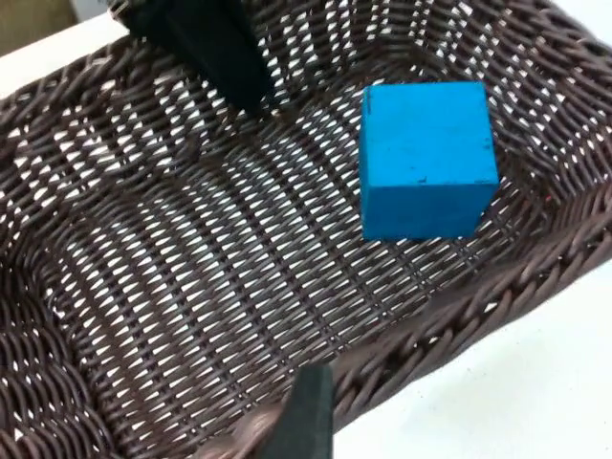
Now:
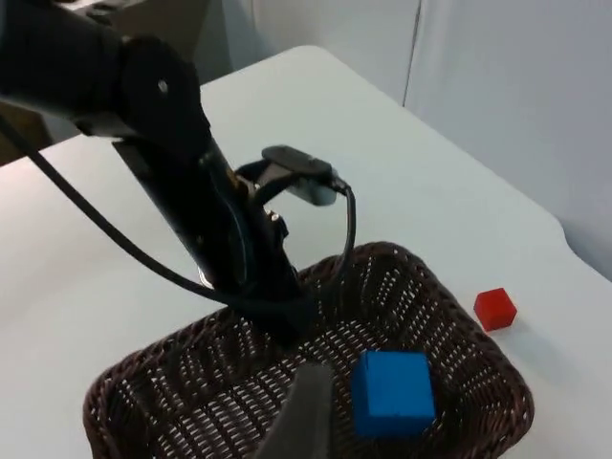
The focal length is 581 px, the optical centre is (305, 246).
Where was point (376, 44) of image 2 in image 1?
out of view
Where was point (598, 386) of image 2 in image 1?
out of view
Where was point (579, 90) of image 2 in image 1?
out of view
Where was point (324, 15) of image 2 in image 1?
out of view
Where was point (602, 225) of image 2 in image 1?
out of view
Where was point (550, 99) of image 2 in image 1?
out of view
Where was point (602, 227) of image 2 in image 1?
out of view
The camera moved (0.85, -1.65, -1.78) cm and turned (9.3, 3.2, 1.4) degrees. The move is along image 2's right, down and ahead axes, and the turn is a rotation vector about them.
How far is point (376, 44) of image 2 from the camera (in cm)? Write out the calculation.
Same point in image 1: out of view, so can't triangulate
Estimated depth ≈ 80.4 cm
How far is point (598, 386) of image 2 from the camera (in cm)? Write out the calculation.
Same point in image 1: out of view, so can't triangulate
Estimated depth ≈ 55.4 cm
